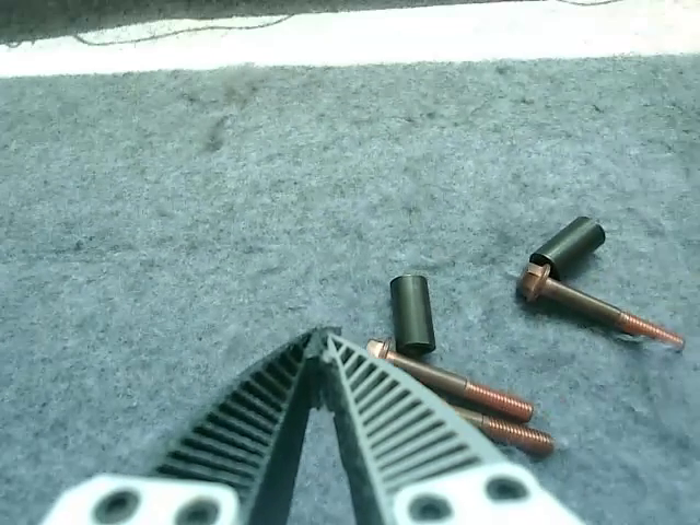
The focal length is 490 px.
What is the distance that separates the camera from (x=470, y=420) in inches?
8.11

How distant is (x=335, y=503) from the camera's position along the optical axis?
7.85 inches

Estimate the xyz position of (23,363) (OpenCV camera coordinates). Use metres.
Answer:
(-0.154, 0.048, 0.233)

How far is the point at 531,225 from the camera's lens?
0.260 metres

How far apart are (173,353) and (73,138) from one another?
0.537 feet

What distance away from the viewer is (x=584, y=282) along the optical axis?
0.244m

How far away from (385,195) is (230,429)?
0.198 m

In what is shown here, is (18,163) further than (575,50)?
No

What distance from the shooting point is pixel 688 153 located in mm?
280

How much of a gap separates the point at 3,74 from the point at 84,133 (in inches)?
3.71

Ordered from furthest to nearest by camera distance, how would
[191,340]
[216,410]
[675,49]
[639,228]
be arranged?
[675,49]
[639,228]
[191,340]
[216,410]

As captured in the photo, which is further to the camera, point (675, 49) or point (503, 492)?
point (675, 49)

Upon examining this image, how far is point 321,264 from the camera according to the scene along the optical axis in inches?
9.97

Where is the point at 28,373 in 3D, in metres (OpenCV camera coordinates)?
(-0.150, 0.052, 0.231)

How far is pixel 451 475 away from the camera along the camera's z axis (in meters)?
0.078

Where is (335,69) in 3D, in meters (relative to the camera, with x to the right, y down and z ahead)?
(-0.010, -0.127, 0.326)

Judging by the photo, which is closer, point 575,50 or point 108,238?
point 108,238

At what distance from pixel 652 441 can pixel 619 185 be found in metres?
0.135

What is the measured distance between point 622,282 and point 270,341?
0.571ft

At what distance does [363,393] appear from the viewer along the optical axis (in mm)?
105

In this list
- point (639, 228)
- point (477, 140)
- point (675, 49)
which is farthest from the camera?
point (675, 49)

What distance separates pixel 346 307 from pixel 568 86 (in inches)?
8.02

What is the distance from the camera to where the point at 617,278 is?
244 mm
